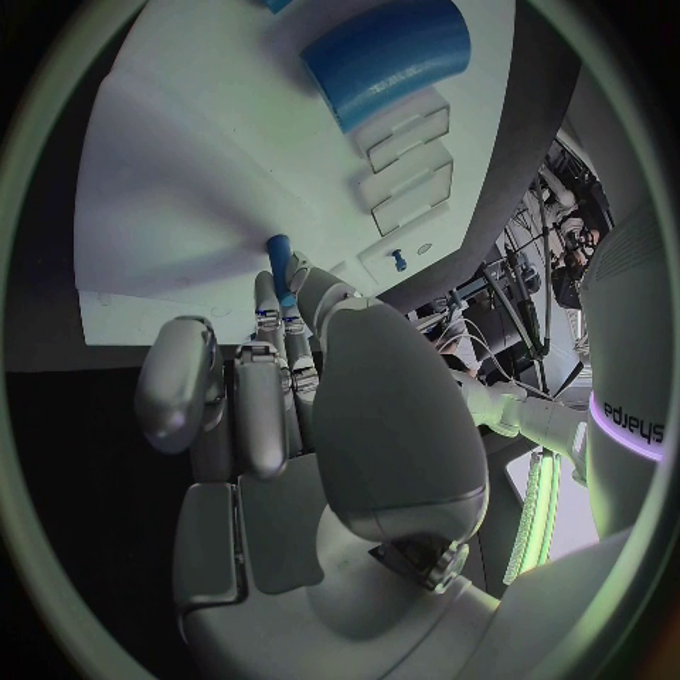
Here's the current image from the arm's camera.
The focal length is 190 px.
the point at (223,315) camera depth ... 20 cm
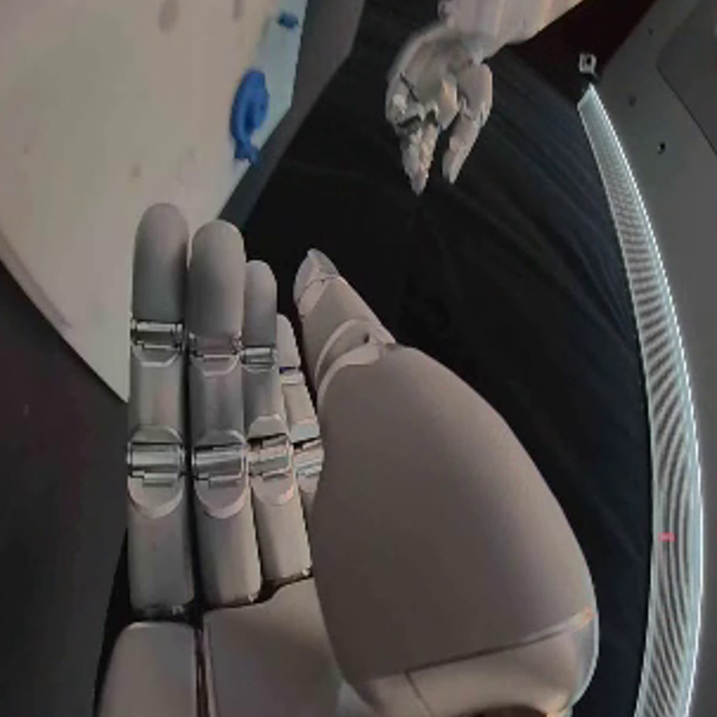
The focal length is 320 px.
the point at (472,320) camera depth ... 88 cm
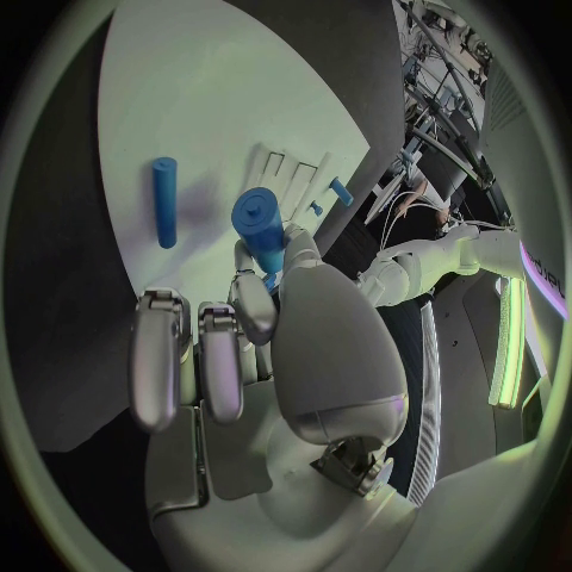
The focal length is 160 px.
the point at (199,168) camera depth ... 9 cm
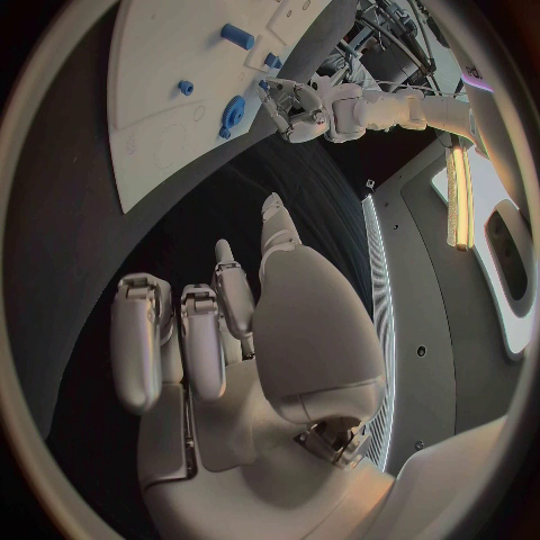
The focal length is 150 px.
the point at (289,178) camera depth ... 114 cm
